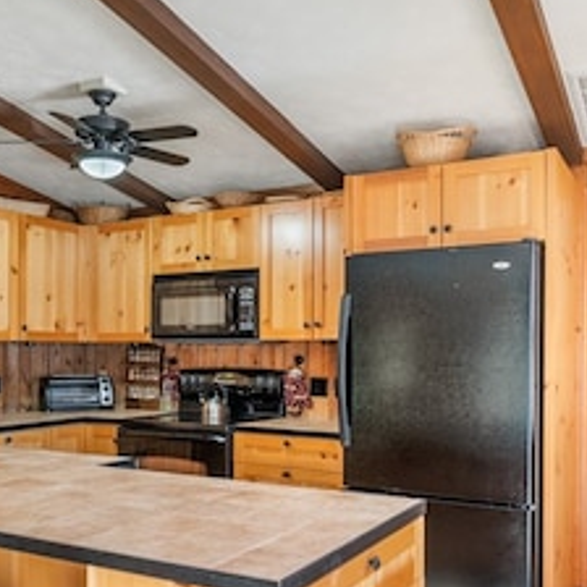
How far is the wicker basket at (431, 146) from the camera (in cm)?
322.5
